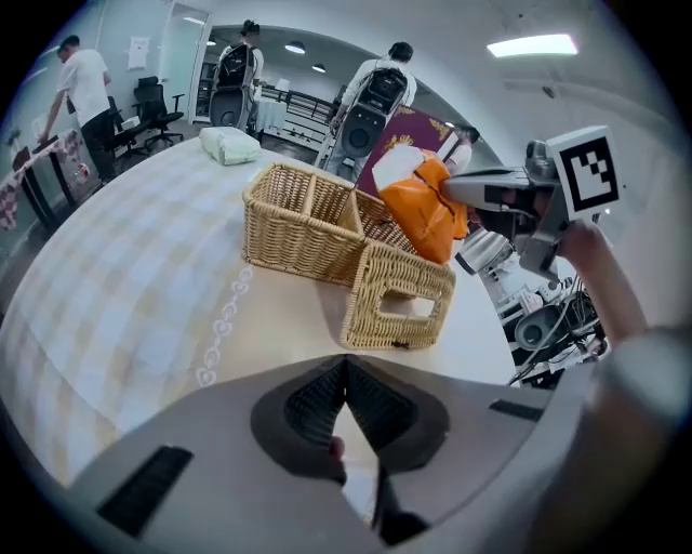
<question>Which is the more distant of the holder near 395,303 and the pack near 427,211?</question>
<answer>the holder</answer>
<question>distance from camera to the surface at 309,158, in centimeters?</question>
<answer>about 249.3 centimeters</answer>
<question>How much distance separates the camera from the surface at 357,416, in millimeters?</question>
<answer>about 90 millimeters</answer>
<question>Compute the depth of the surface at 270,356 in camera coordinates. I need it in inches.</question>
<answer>about 5.8 inches</answer>
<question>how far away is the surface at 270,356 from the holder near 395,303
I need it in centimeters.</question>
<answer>about 20.7 centimeters</answer>
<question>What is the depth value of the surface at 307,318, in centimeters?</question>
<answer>about 19.0 centimeters</answer>
